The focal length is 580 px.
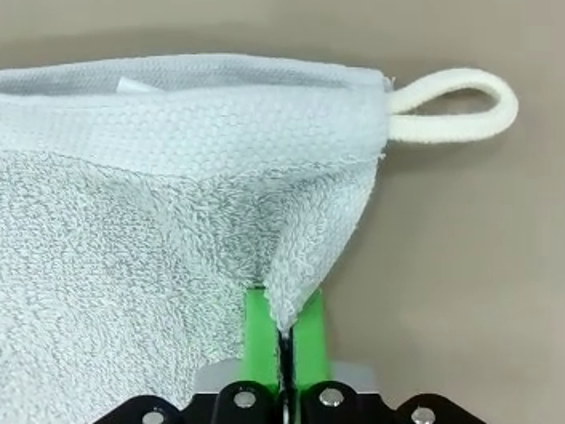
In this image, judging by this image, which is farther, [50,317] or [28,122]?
[50,317]

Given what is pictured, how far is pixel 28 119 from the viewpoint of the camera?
0.14 metres

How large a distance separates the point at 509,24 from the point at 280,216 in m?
0.08

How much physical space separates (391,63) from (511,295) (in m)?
0.08

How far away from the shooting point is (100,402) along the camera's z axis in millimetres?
168

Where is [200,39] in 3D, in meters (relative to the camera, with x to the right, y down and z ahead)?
(-0.020, -0.042, 0.138)

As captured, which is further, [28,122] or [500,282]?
[500,282]

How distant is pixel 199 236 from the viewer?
0.15m

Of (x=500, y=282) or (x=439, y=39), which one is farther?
(x=500, y=282)

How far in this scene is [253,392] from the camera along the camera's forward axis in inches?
4.34

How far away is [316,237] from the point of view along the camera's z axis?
5.63 inches

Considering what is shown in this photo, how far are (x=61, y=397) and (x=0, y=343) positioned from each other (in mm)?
25

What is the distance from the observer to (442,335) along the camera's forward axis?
167 millimetres

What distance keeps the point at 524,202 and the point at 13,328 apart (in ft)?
0.50

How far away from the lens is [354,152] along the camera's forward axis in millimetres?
136

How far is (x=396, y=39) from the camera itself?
0.14 meters

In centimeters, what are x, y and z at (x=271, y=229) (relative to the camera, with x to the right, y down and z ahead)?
(-0.3, 0.4, 14.6)

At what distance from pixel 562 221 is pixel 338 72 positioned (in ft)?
0.26

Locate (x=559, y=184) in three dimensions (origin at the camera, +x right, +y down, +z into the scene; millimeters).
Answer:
(77, -7, 149)

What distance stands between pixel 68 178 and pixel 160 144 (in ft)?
0.10

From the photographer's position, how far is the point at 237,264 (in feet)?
0.49
